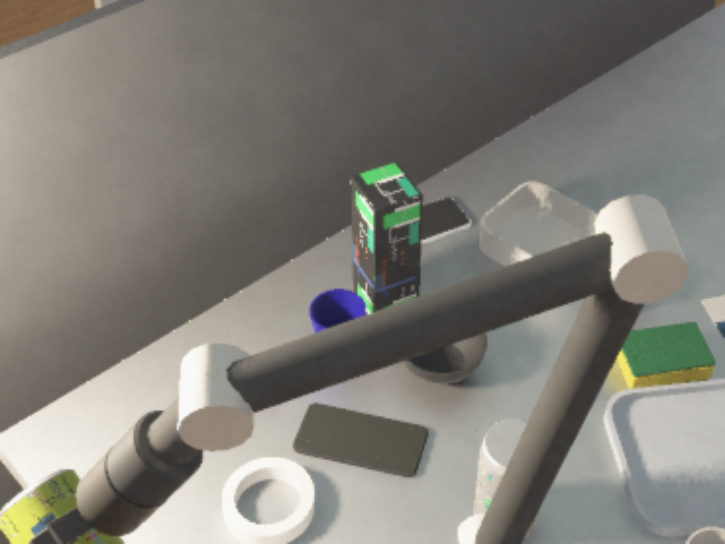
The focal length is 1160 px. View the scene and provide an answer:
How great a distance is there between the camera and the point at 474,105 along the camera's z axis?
192.3 cm

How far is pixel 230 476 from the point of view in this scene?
1.356 m

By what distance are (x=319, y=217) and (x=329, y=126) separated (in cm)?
16.7

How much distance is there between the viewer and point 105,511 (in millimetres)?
958

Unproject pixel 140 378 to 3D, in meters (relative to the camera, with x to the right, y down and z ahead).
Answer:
(-0.276, 0.131, 1.490)

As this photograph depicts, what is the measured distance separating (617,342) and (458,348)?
2.057 feet

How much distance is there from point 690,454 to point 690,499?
64mm

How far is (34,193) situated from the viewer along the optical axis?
1403 mm

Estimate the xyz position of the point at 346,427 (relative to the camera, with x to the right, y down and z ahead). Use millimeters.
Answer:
(-18, 187, 1420)

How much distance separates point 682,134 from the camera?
71.82 inches

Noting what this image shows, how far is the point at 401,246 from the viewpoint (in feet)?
4.778

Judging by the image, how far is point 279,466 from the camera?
53.69 inches

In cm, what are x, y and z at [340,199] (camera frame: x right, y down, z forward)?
(-3.3, -11.4, 181.7)

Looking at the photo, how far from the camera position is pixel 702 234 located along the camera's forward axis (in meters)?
1.660

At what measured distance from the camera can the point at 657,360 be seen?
4.762 ft
